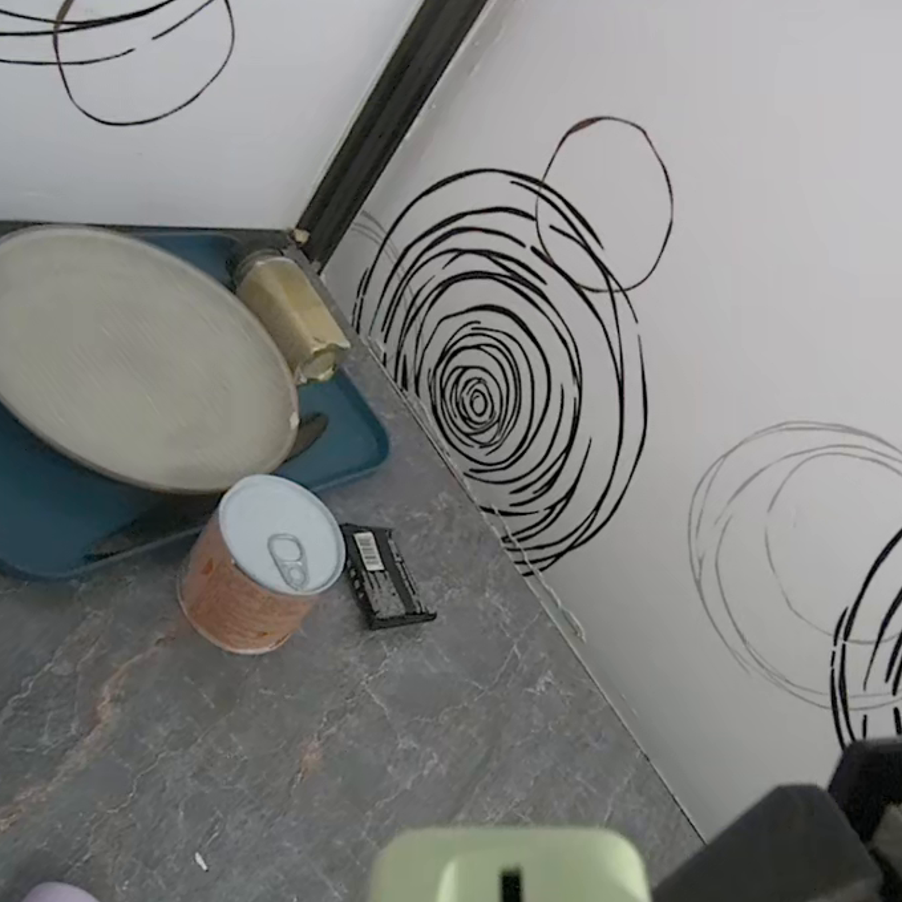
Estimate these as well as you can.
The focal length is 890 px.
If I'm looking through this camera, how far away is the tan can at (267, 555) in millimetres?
483
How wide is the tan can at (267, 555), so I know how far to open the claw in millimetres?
69
